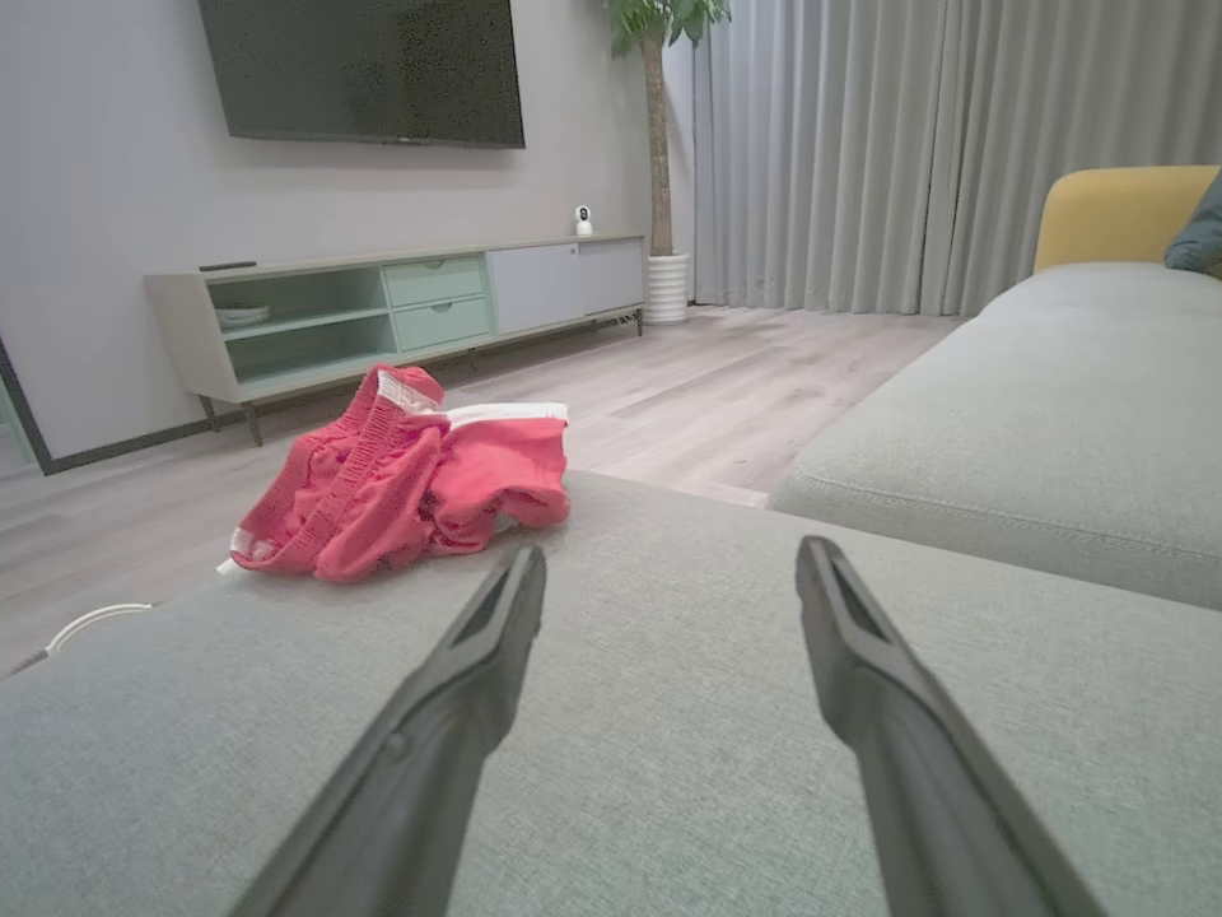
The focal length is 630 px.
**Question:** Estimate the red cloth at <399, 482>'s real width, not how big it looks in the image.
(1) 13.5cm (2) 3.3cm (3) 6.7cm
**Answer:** (1) 13.5cm

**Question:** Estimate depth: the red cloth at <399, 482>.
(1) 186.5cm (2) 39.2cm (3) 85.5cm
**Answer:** (2) 39.2cm

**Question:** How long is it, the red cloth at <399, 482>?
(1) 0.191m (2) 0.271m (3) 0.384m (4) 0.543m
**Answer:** (1) 0.191m

